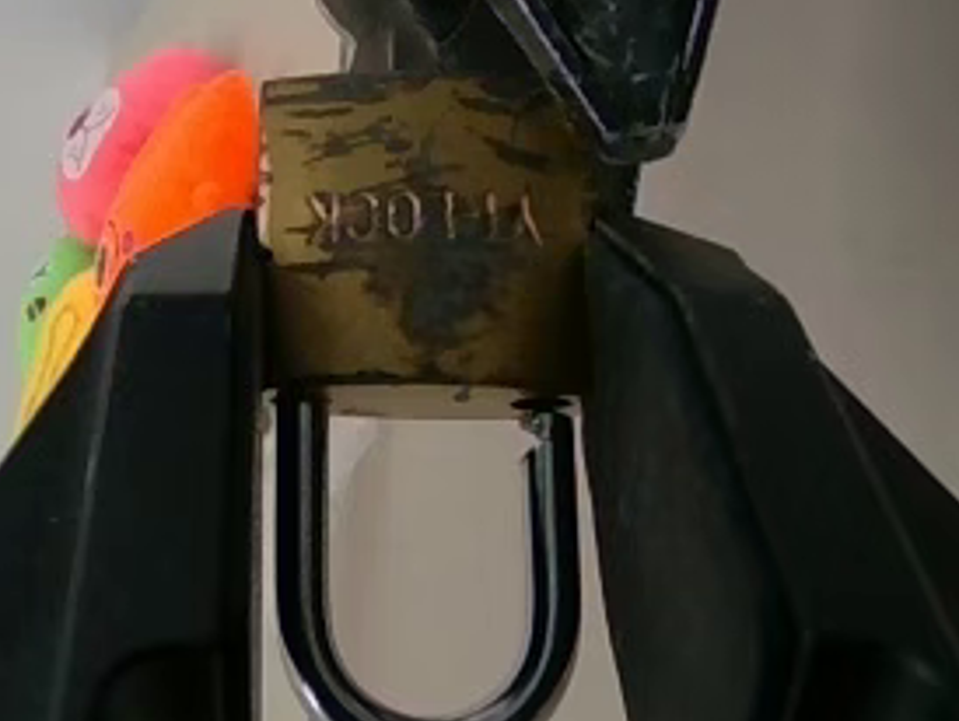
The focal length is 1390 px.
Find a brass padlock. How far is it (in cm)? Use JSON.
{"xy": [428, 208], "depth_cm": 9.6}
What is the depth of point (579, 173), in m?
0.097
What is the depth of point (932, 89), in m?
0.184
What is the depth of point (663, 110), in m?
0.089
